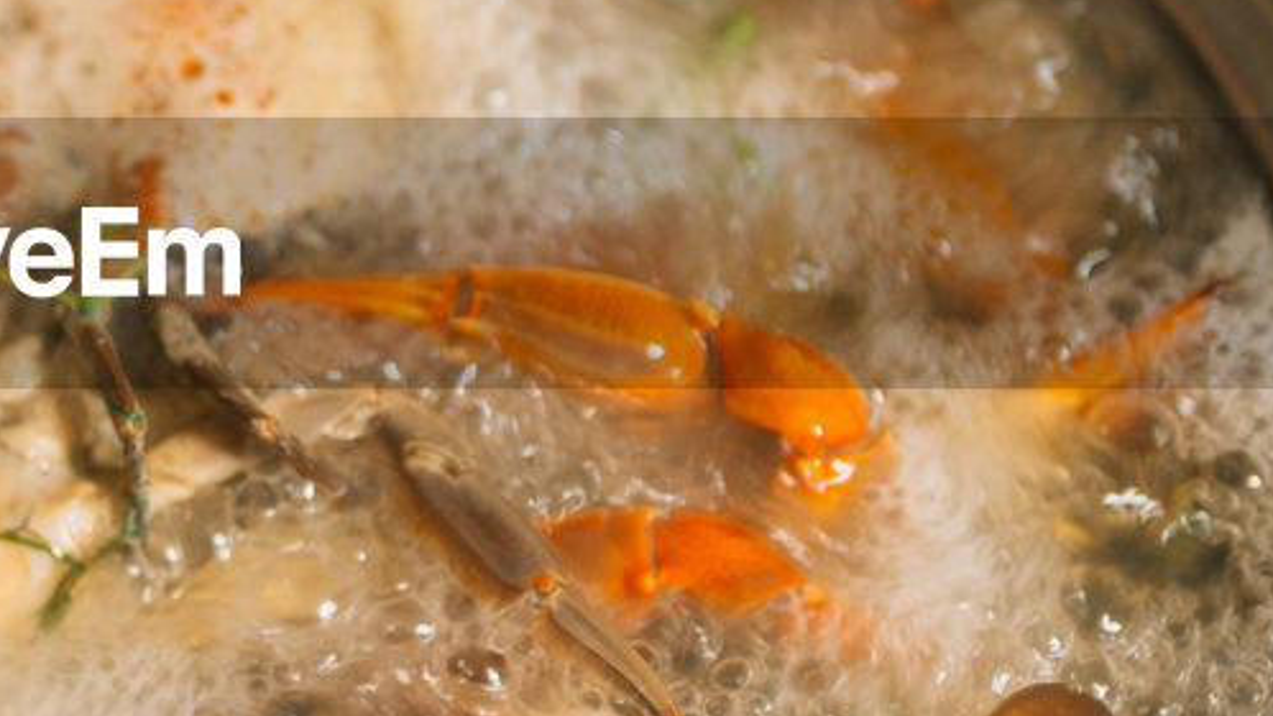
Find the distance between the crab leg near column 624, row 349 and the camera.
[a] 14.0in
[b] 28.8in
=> [a] 14.0in
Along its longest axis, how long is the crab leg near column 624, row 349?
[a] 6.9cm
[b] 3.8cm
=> [a] 6.9cm
